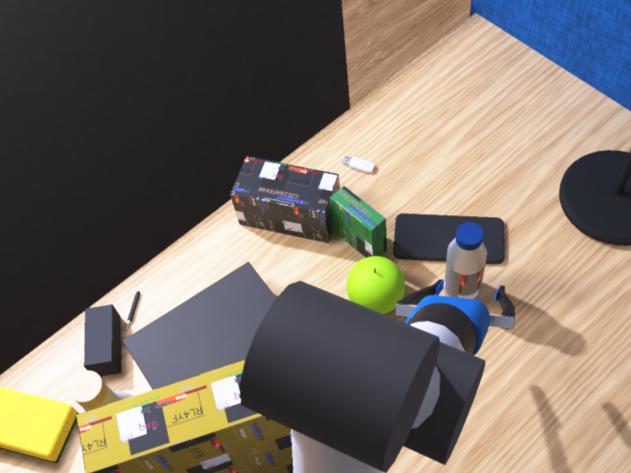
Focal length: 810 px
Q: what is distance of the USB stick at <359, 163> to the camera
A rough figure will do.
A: I'd estimate 113 centimetres.
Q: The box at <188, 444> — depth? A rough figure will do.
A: 67 centimetres.
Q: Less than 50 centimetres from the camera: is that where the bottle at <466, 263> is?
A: No.
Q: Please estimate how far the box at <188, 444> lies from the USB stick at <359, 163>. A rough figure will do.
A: Just about 56 centimetres.
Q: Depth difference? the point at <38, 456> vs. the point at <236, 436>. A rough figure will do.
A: Just about 26 centimetres.
